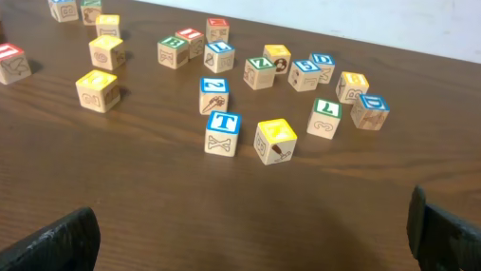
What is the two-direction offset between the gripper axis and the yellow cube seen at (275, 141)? Aligning the claw with the yellow cube seen at (275, 141) in the tool frame takes 0.022 metres to the right and 0.061 metres down.
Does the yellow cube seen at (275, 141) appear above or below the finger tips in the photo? In the photo, the yellow cube seen at (275, 141) is above the finger tips.
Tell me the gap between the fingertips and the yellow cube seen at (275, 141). Around 0.188 metres to the yellow cube seen at (275, 141).
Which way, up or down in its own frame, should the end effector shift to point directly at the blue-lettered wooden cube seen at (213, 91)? For pointing at the blue-lettered wooden cube seen at (213, 91), the required vertical shift in the gripper's frame is down.
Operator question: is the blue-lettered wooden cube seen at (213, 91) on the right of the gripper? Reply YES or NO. NO
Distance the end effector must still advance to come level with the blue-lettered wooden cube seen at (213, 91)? 0.238 metres along the approach axis.
